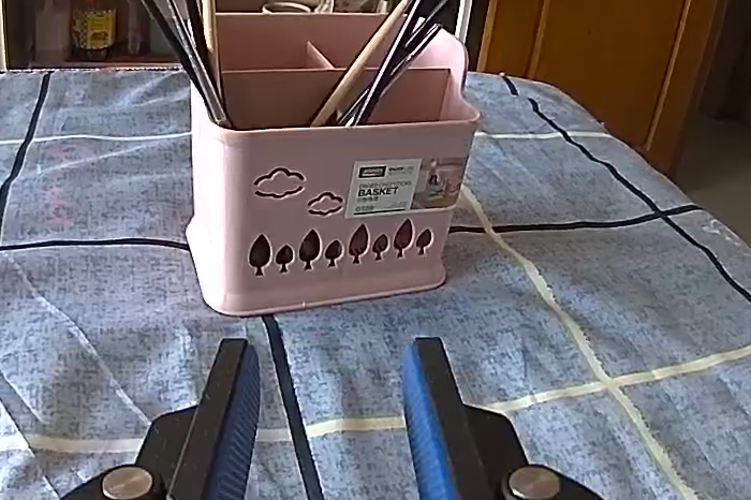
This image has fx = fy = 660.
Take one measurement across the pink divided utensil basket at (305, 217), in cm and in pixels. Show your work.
True size ~ 17.3 cm
Edge pixels: (333, 14), (333, 302)
Size in the image = 302 - 14 = 288 px
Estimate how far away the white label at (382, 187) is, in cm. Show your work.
True size ~ 3.8 cm
Edge pixels: (349, 190), (417, 185)
Size in the image = sqrt((417 - 349)**2 + (190 - 185)**2) = 68 px
Distance = focal length * true size / size in the image = 660 * 3.8 / 68 = 36.9 cm
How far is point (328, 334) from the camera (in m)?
0.347
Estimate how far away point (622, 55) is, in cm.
172.8
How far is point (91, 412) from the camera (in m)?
0.278
